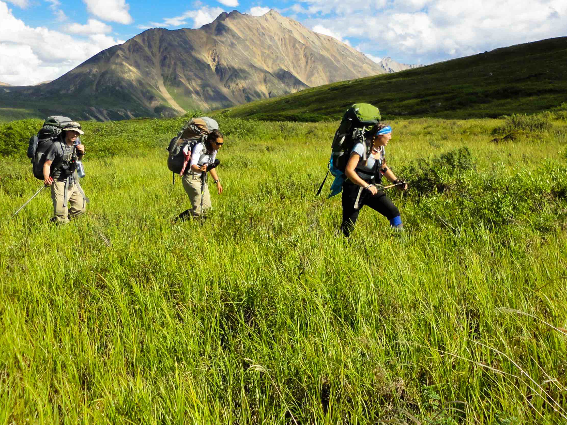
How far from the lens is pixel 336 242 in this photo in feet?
17.1

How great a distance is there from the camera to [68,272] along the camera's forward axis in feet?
14.3

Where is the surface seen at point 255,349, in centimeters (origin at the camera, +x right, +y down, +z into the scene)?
(-21, 90, 302)

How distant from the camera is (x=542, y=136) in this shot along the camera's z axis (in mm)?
21160

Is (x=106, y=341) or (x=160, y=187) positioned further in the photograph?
(x=160, y=187)

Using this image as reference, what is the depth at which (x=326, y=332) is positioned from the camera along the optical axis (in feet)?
10.1

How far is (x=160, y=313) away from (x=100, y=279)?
1126 mm

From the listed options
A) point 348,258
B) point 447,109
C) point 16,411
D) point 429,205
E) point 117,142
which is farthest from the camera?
point 447,109

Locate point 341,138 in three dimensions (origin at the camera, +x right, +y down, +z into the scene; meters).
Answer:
(0.81, -1.12, 6.28)

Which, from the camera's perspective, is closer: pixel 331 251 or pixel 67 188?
pixel 331 251

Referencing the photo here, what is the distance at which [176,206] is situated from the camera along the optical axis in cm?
850

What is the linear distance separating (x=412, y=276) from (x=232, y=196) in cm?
573

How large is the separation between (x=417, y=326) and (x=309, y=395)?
105 cm

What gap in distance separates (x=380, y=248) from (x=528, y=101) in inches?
2339

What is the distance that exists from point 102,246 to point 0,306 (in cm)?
164

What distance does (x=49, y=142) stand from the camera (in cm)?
706

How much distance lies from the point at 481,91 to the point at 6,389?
2959 inches

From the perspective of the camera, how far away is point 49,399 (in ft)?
8.56

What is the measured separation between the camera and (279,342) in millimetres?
3144

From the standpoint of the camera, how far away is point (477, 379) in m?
2.68

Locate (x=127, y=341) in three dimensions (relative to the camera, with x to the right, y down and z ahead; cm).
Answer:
(-117, 93, 316)

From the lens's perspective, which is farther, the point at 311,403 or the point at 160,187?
the point at 160,187

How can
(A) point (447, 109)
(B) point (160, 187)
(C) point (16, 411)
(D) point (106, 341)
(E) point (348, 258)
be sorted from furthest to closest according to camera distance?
(A) point (447, 109), (B) point (160, 187), (E) point (348, 258), (D) point (106, 341), (C) point (16, 411)
